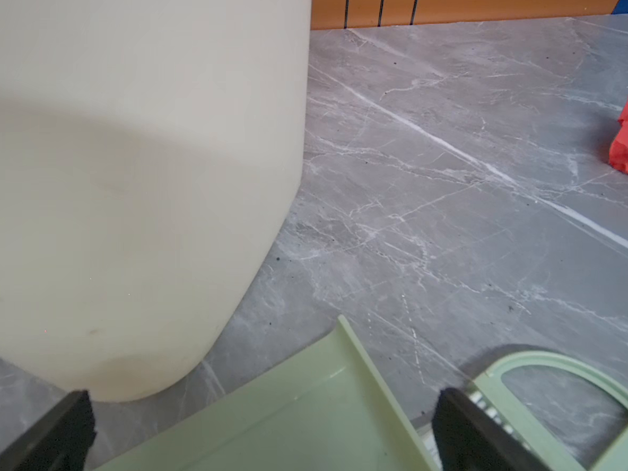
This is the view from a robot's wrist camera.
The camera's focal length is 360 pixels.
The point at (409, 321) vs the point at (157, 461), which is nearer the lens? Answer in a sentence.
Comparing the point at (409, 321) with the point at (157, 461), the nearer to the camera is the point at (157, 461).
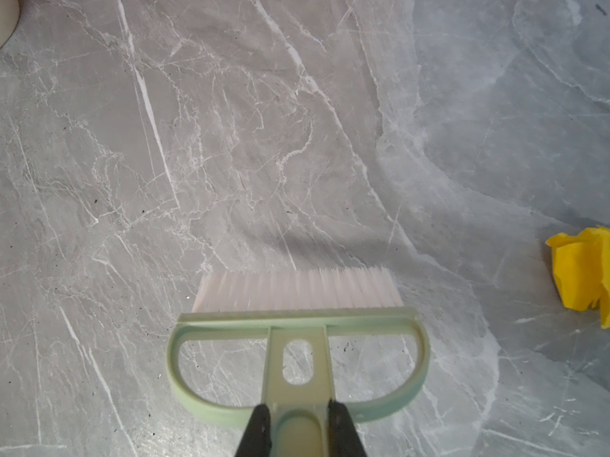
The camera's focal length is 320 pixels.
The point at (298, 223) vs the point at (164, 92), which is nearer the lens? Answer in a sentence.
Comparing the point at (298, 223) with the point at (164, 92), the nearer to the camera is the point at (298, 223).
